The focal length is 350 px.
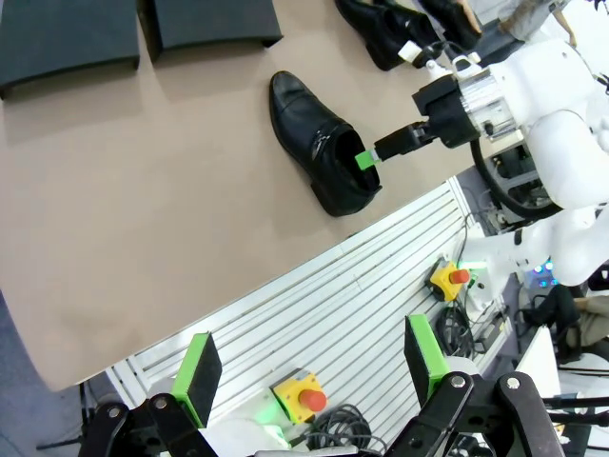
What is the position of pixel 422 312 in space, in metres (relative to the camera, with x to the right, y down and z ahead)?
(0.302, 0.202, 0.836)

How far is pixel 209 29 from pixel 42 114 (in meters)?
0.281

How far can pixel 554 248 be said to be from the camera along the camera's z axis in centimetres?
67.4

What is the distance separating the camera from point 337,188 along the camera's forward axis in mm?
522

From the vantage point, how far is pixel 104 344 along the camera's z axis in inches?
14.61

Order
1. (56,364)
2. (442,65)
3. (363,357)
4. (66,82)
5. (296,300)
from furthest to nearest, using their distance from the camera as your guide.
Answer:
(442,65), (363,357), (296,300), (66,82), (56,364)

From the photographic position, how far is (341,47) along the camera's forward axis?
0.684 m

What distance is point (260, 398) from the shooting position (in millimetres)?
592

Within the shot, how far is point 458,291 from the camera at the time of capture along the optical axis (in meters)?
0.827

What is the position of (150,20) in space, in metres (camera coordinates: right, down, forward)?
(-0.241, -0.334, 0.430)

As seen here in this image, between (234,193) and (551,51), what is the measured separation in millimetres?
474

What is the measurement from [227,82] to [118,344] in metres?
0.434

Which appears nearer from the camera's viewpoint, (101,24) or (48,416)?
(101,24)

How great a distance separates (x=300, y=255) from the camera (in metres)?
0.537

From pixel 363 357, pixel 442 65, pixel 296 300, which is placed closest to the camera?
pixel 296 300

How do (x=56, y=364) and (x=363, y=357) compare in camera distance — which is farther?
(x=363, y=357)

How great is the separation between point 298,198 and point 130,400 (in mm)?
447

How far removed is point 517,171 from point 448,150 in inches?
86.39

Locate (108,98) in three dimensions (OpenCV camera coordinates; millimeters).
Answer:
(-288, -199, 424)

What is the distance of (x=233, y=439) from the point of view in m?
0.491

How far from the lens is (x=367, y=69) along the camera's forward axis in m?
0.711

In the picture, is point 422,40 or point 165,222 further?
point 422,40

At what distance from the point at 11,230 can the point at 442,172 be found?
845 millimetres
